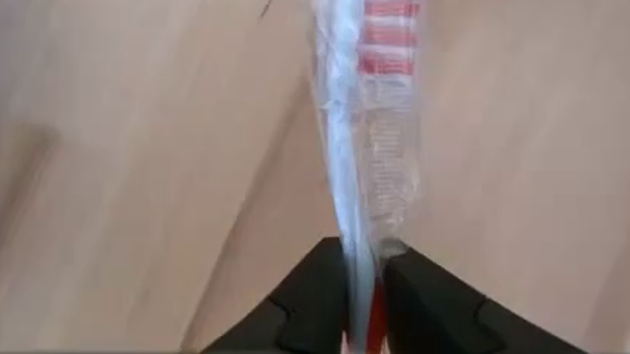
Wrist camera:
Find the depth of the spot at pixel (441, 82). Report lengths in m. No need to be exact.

Along the camera's viewing axis, the spot at pixel (441, 82) is 0.16 m out.

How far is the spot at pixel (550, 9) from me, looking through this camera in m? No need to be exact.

The camera is separated from the spot at pixel (550, 9) by 0.16 m.

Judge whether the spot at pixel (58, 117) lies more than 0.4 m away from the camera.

no

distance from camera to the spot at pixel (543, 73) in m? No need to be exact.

The scene depth at the spot at pixel (543, 73) is 0.16 m.

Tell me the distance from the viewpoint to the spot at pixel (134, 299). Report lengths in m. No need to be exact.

The photo places the spot at pixel (134, 299) at a depth of 0.16 m.

